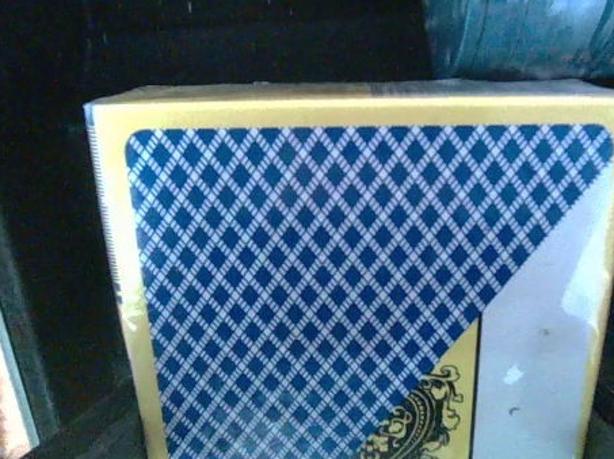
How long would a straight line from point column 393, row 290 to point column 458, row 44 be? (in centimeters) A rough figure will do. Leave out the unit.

4

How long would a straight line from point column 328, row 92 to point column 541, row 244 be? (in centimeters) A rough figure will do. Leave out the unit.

3

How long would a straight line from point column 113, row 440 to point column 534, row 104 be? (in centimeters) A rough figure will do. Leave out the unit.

7

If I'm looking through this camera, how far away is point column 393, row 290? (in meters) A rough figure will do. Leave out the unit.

0.07

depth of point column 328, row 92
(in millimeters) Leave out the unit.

65

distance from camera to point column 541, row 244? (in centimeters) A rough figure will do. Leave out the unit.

7

